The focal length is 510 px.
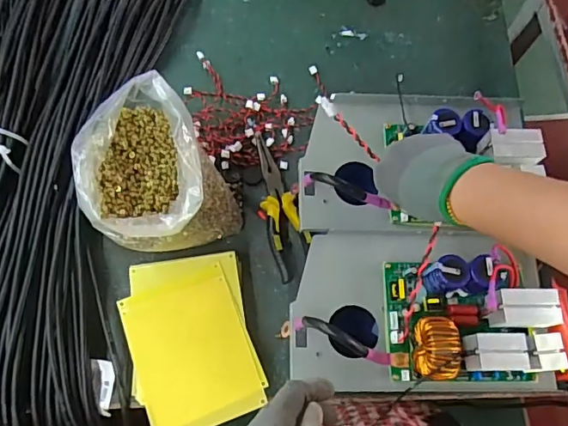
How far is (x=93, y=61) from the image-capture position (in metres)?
0.676

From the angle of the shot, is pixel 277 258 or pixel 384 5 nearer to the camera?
pixel 277 258

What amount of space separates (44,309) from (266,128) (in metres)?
0.353

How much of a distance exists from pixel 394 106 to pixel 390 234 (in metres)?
0.154

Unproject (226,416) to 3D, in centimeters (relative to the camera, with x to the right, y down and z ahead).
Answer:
(-6.2, 22.0, 54.7)

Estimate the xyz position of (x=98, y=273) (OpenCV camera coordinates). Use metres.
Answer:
(-0.219, 0.071, 0.599)

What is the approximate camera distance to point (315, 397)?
42.1 cm

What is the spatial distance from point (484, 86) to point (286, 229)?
1.183ft

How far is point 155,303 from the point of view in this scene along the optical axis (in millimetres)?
584

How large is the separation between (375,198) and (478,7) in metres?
0.411

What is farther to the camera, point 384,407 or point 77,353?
point 384,407

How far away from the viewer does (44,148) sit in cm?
63.7

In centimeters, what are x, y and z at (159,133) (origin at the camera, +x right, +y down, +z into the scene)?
(-14.4, -9.2, 58.5)

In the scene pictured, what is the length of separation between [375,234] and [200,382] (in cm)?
25.2

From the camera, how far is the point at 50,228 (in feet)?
1.977

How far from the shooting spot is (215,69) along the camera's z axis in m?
0.719

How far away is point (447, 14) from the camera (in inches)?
30.27

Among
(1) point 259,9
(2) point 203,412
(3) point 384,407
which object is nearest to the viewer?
(2) point 203,412

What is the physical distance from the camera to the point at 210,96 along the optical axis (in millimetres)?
699

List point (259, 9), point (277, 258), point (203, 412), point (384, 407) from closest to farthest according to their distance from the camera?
point (203, 412) < point (277, 258) < point (384, 407) < point (259, 9)

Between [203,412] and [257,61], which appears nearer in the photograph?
[203,412]

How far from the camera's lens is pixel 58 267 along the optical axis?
0.588 meters

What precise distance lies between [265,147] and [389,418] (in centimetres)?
37.9
